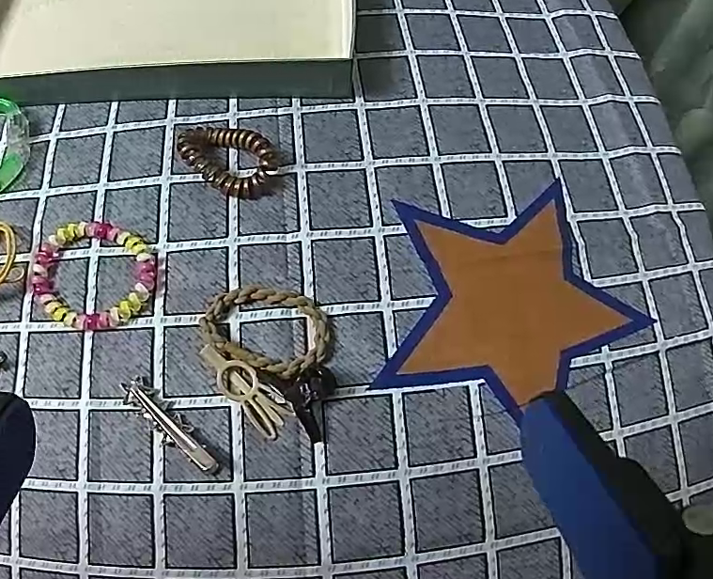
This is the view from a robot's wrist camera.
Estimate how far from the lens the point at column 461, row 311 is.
30.0 cm
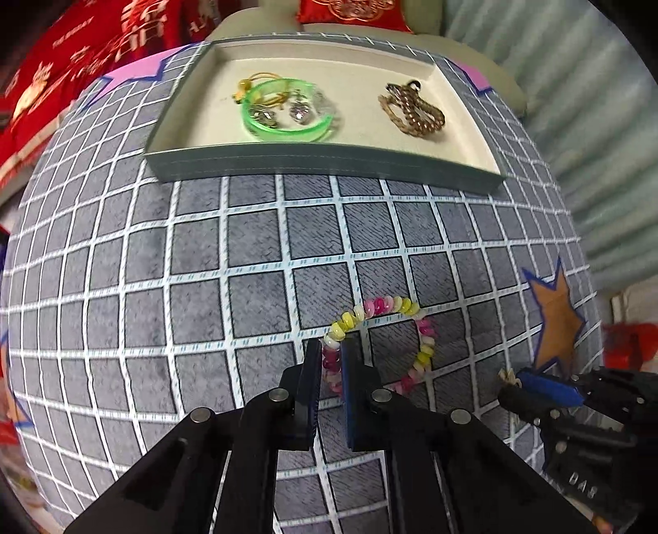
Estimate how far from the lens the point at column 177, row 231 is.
14.5 cm
